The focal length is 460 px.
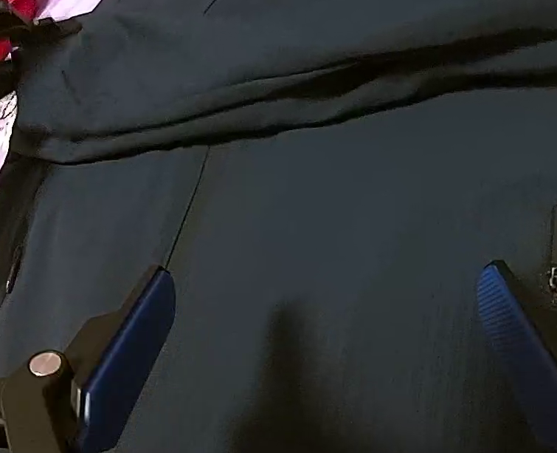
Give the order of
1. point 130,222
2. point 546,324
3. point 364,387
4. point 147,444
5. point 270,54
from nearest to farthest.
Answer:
point 546,324 → point 364,387 → point 147,444 → point 270,54 → point 130,222

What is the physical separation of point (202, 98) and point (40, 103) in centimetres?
18.2

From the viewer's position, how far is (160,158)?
254 millimetres

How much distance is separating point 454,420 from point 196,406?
94mm

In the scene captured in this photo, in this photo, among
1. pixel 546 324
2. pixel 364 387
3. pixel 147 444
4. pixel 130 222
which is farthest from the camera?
pixel 130 222

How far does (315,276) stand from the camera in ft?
0.548

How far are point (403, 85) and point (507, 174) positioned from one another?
60 mm

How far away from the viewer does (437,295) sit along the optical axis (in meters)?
0.140

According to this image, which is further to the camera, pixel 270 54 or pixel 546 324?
pixel 270 54

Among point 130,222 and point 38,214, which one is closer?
point 130,222

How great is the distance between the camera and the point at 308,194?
18.7 cm

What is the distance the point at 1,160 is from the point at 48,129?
17.5 cm

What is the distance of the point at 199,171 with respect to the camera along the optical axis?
9.12 inches

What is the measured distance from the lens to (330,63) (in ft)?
0.616

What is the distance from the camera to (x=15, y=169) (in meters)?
0.355

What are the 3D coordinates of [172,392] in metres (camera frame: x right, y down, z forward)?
(-0.044, 0.068, 0.173)

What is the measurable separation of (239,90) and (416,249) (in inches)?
4.62

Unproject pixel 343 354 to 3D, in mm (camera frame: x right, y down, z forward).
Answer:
(21, 43, 147)

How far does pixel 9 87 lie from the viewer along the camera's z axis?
1.060ft

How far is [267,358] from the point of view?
16.1cm

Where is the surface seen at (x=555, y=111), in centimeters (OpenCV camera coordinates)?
(10.3, -4.0, 14.2)

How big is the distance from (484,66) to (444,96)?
0.072ft

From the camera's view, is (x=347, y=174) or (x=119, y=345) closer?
(x=119, y=345)
